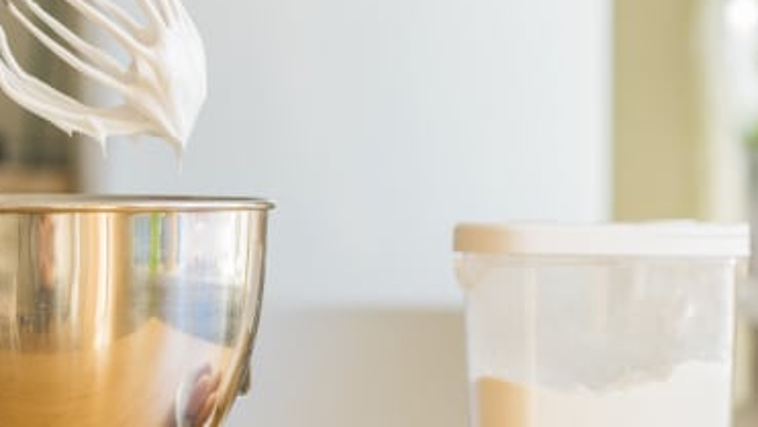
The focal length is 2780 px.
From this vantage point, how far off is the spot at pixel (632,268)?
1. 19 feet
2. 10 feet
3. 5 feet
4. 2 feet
3
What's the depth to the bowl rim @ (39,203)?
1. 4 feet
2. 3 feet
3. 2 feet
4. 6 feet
1
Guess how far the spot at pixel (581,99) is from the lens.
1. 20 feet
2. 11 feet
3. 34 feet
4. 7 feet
4
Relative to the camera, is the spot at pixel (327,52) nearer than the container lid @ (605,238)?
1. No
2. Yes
1
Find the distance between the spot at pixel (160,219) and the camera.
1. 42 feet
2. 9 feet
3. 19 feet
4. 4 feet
4
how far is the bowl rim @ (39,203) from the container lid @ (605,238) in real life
1 foot.
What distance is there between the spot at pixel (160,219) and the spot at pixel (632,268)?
1 foot.
